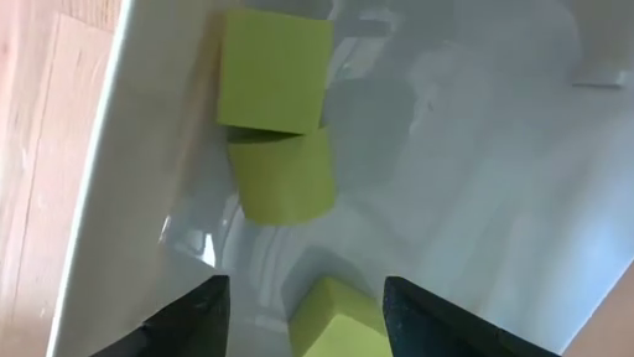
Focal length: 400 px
**Question:** Lateral avoidance of the yellow-green cube seen at (276, 44): which direction should the gripper move?
**Answer:** Right.

**Question:** Will moving the gripper forward by 5.4 cm overshoot the oblong yellow-green block seen at (281, 165) at the fingertips?
**Answer:** Yes.

**Question:** Does a forward translation of 3.8 cm carry the gripper's fingertips past the point level with the yellow-green cube seen at (276, 44)?
**Answer:** Yes.

